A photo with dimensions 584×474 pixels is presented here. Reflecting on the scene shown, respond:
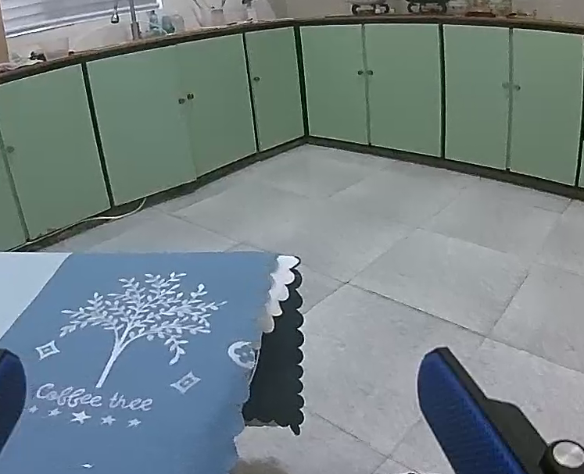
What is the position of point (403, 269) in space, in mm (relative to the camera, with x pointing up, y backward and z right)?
(-108, -1551, 367)

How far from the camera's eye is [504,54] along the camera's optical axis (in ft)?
6.225

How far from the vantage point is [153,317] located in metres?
0.547

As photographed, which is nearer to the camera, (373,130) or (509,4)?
(509,4)

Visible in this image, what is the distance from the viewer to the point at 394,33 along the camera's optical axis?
88.09 inches

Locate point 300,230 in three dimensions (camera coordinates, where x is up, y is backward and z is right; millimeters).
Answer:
(24, -1876, 34)

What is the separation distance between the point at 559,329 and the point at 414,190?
1.082 meters

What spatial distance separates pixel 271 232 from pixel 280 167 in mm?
784

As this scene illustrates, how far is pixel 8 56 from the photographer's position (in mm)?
1720

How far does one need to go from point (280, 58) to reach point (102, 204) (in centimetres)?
131.0

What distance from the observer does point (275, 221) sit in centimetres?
195.9

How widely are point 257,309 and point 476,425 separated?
0.454m

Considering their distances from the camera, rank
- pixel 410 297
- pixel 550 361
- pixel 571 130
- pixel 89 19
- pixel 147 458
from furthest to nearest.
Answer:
pixel 89 19
pixel 571 130
pixel 410 297
pixel 550 361
pixel 147 458

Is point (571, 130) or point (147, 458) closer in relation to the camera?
point (147, 458)

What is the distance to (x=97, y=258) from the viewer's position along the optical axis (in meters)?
0.690

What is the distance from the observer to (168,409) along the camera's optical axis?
1.339ft

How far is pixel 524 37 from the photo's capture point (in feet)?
5.898

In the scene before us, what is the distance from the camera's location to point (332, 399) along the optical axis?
106.9 centimetres

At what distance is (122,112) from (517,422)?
212.5cm

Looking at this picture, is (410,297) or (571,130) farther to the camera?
(571,130)

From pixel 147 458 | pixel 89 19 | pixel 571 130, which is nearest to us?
pixel 147 458

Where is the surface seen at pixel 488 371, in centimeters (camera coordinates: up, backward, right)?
(-33.0, -109.0, 49.4)

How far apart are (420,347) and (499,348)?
21.4 centimetres
